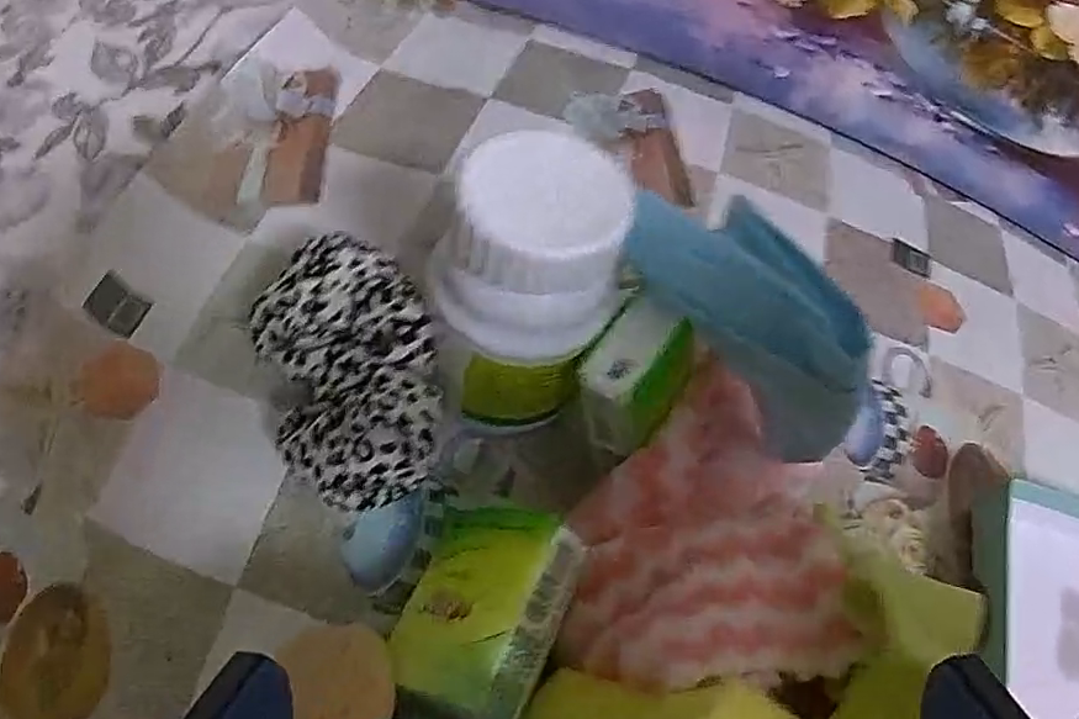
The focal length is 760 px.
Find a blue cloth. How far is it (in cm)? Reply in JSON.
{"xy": [755, 315], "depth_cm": 21.3}
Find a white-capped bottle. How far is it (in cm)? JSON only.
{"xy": [539, 265], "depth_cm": 19.4}
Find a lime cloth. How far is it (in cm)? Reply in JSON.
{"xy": [915, 635], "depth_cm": 16.8}
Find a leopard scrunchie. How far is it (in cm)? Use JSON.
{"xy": [348, 364], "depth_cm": 24.3}
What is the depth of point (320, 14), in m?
0.336
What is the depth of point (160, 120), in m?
0.310
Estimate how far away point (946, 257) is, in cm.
38.7
